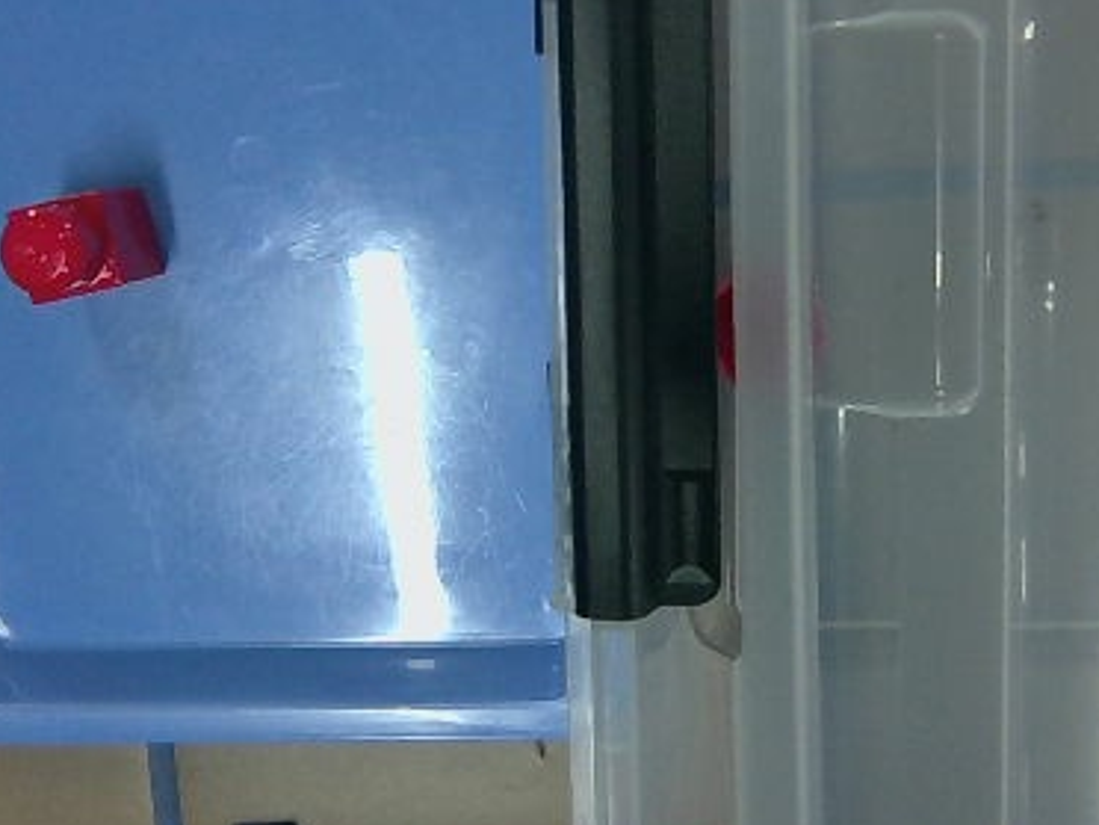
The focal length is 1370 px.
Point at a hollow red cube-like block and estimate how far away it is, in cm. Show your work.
Location: (78, 243)
Edges: (67, 196), (90, 291)
Span in the image = sqrt((90 - 67)^2 + (291 - 196)^2) = 98 px
Actual span: about 3.0 cm
Depth = focal length * actual span / span in the image = 1370 * 3.0 / 98 = 41.9 cm
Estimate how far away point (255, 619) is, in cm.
48.3
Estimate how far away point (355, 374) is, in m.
0.470
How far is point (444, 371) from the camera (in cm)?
46.9
